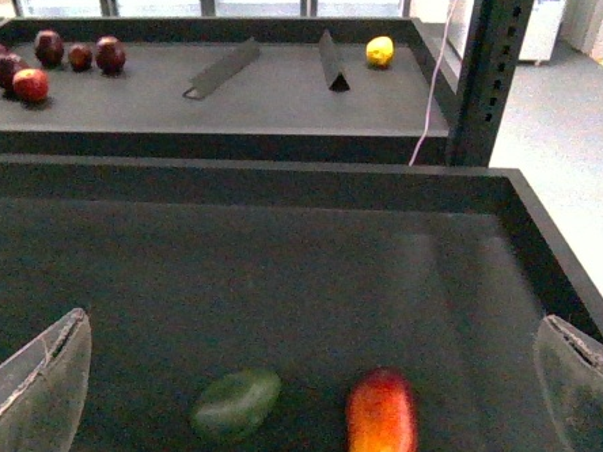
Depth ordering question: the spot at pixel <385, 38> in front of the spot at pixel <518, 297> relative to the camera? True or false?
false
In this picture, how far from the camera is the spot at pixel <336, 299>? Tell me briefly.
Its depth is about 0.684 meters.
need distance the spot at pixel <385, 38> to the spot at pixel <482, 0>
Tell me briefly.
roughly 0.652 meters
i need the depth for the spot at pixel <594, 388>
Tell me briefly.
Around 0.087 meters.
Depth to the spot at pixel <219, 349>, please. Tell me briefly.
Estimated at 0.599 meters.
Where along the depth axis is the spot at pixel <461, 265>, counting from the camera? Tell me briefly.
Its depth is about 0.755 meters.
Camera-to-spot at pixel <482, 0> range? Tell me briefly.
0.718 meters.
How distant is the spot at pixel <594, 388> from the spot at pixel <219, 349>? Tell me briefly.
0.542 meters
